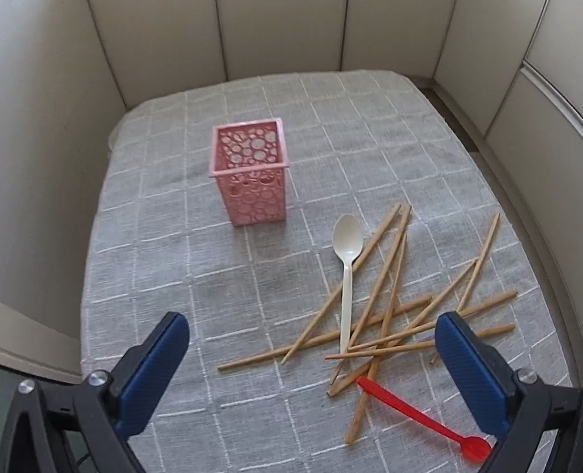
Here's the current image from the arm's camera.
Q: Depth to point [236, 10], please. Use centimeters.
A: About 65.5 cm.
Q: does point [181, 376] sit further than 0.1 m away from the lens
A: Yes.
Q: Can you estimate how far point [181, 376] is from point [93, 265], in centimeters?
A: About 18.3 cm.
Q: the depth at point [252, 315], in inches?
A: About 11.4 in.
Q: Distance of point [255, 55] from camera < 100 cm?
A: Yes.
